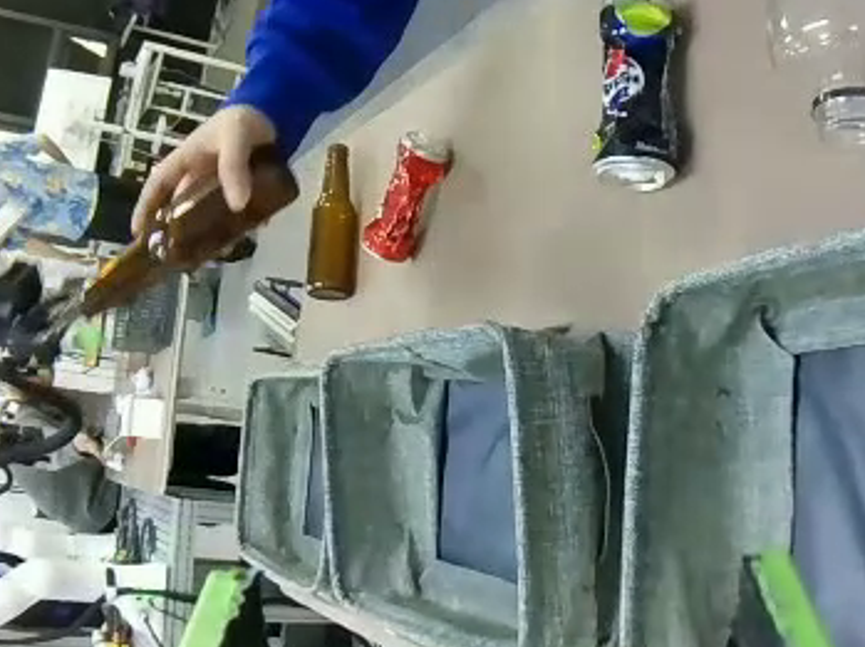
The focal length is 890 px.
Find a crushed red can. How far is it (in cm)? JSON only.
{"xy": [420, 172], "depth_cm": 86.3}
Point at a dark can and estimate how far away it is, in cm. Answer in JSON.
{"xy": [640, 135], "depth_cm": 55.6}
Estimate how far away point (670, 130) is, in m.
0.56
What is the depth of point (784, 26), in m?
0.42
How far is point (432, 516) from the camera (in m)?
0.77
